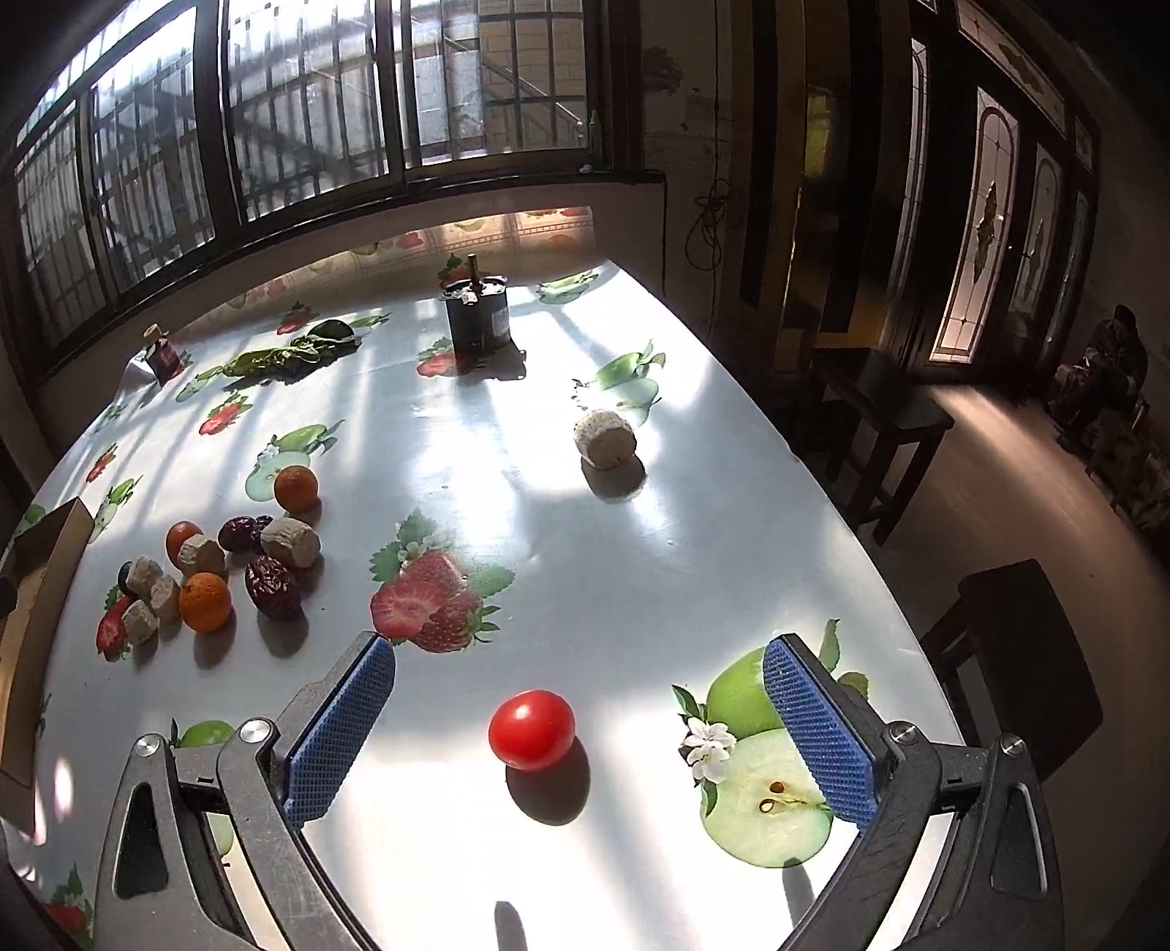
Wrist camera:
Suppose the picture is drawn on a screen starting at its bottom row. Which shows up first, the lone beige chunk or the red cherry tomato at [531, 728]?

the red cherry tomato

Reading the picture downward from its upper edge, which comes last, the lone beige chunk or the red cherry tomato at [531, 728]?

the red cherry tomato

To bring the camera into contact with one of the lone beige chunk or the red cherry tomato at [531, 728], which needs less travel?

the red cherry tomato

